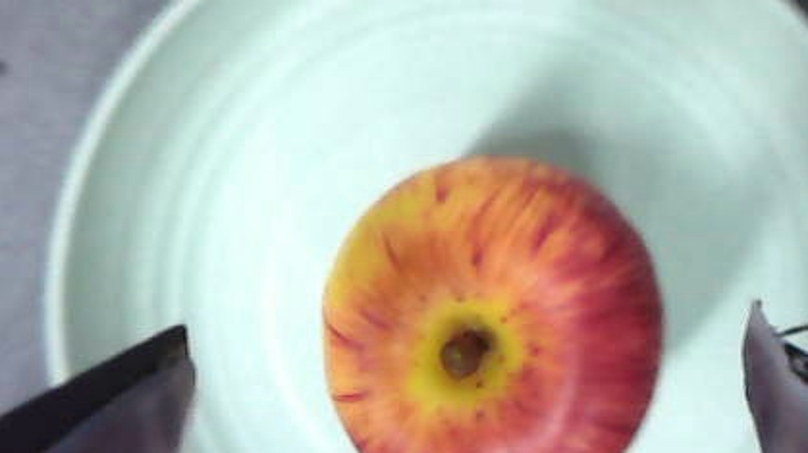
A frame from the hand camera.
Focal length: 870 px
**Tell me the along-axis distance from the gripper's tips to the plate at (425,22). No need to be exact.**
4 in

**Do you need to move left to be aligned with the plate? Yes or no?**
yes

**Would the hand remain short of the apple following a 2 in forward move along its axis? Yes or no?**
no

**From what the wrist cam shows, up or down to be dead-on the plate?**
up

